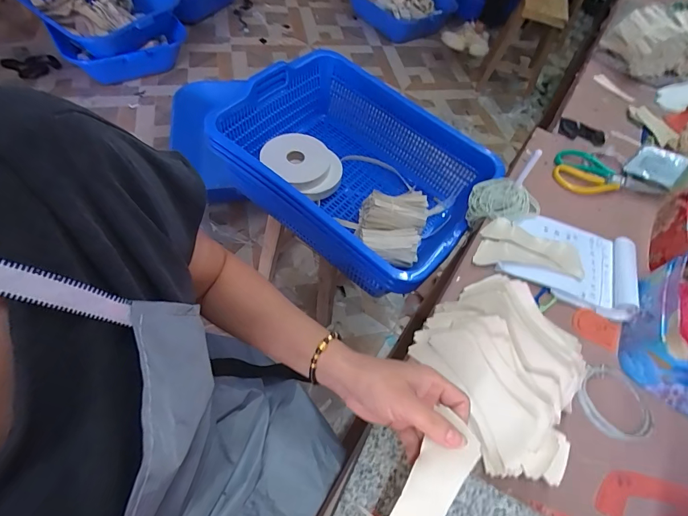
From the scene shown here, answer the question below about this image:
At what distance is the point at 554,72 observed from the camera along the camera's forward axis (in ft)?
6.801

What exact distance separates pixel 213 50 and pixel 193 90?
17.73 inches

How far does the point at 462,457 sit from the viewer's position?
314 millimetres

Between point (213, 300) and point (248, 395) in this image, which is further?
point (248, 395)

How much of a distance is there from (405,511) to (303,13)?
2.613 meters

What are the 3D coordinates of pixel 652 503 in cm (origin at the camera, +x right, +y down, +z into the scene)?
(35.0, 27.9, 43.2)

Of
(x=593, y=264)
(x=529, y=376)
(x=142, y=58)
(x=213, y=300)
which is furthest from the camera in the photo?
(x=142, y=58)

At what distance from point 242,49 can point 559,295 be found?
195.8 centimetres

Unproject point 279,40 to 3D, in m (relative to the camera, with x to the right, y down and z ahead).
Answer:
(-0.342, -1.151, 2.017)

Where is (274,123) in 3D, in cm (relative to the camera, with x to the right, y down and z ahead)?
(-16.5, -31.8, 89.9)

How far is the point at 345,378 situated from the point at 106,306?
0.208 meters

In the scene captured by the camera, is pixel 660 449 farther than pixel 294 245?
No

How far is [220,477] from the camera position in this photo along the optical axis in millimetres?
442

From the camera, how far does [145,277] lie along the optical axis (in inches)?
9.98

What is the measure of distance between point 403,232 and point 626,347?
41.3 cm

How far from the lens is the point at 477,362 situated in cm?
45.7

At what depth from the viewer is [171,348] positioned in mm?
263

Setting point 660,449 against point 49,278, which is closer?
point 49,278

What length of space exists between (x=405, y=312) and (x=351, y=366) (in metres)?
0.945

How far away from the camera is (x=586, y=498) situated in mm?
429

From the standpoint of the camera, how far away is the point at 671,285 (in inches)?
19.76

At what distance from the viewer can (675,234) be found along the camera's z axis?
583 millimetres

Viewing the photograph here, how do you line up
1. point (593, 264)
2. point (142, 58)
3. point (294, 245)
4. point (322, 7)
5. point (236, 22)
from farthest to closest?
1. point (322, 7)
2. point (236, 22)
3. point (142, 58)
4. point (294, 245)
5. point (593, 264)
